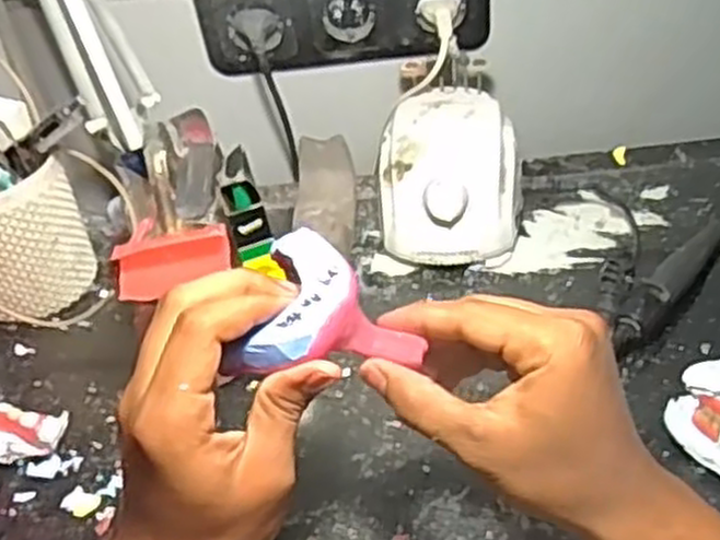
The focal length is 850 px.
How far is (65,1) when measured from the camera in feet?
1.917

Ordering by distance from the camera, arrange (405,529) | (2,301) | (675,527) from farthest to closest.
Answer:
(2,301), (405,529), (675,527)

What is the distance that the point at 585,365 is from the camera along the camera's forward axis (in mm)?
346

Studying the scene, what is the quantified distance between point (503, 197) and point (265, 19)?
225mm

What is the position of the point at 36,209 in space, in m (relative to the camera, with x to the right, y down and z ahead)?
(-0.204, -0.037, 0.586)

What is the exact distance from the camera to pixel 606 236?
2.108ft

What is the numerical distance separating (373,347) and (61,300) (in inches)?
12.75

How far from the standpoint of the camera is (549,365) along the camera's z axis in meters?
0.347

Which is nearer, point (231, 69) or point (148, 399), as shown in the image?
point (148, 399)

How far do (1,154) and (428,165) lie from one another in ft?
0.888

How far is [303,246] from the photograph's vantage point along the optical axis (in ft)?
1.340

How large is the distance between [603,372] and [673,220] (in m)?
0.346

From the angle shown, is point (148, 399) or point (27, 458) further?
point (27, 458)

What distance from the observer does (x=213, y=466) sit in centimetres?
35.7

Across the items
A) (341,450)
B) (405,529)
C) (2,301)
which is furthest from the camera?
(2,301)

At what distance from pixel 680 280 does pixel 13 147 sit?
43.9 cm

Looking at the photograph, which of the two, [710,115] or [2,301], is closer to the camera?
[2,301]

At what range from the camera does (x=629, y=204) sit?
672 millimetres

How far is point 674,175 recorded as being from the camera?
0.692 meters

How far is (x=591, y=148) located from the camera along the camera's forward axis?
75.1 centimetres

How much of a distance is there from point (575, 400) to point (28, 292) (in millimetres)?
412

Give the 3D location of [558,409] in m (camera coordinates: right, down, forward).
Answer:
(0.084, 0.059, 0.345)

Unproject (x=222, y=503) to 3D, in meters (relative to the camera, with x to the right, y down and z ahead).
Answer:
(-0.055, 0.097, 0.359)
